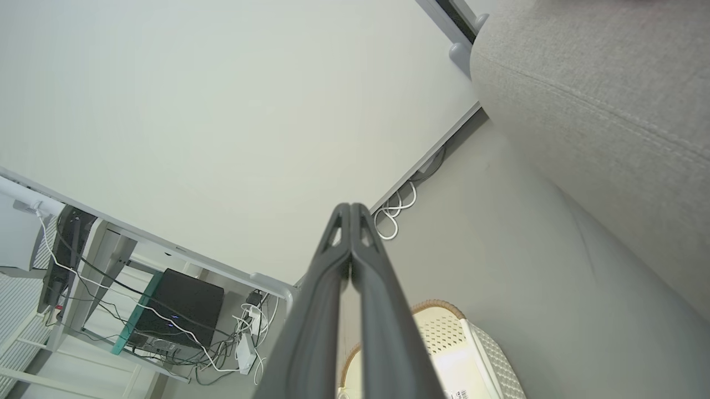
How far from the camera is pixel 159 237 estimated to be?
0.845 metres

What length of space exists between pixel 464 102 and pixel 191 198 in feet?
2.659

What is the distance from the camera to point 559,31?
23.5 cm

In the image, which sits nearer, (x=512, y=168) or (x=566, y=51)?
(x=566, y=51)

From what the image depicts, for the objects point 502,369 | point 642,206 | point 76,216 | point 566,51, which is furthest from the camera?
point 76,216

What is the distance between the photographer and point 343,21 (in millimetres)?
580

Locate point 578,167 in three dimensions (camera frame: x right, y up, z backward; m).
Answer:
(0.212, 0.028, -0.247)

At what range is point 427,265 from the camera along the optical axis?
682 millimetres

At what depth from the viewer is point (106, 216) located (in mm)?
784

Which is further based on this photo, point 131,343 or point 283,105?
point 131,343

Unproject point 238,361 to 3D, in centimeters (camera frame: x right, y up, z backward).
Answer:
(-56.2, -80.9, -130.8)

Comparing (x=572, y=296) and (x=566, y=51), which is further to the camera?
(x=572, y=296)

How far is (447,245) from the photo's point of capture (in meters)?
0.663

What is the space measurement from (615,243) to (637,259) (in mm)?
36

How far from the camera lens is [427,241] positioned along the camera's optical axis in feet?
2.365

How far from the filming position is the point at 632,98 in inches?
6.63

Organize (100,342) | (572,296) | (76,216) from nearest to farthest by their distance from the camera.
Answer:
(572,296) < (76,216) < (100,342)

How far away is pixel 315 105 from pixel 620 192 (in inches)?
23.78

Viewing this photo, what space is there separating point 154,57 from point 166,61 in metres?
0.024

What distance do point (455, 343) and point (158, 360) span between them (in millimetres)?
2113

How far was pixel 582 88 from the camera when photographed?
20.6 cm

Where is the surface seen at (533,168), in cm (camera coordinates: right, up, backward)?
(39.5, 6.3, -58.0)

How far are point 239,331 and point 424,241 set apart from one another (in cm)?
119.1
